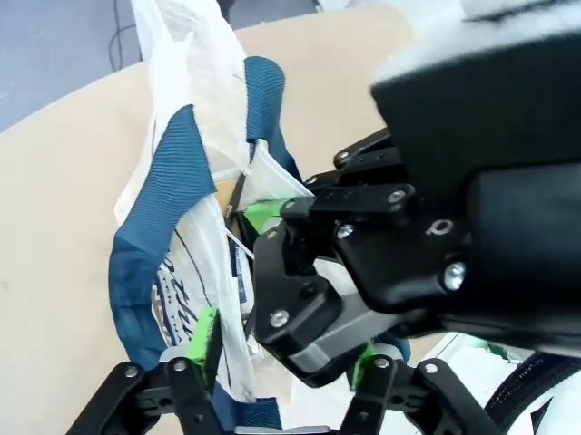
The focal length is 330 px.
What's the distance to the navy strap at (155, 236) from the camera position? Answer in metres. 0.139 m or so.
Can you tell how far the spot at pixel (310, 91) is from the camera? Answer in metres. Close to 0.477 m.
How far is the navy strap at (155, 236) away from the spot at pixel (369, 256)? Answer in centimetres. Straight line: 9.8 cm.
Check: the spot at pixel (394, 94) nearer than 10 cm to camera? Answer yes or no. yes
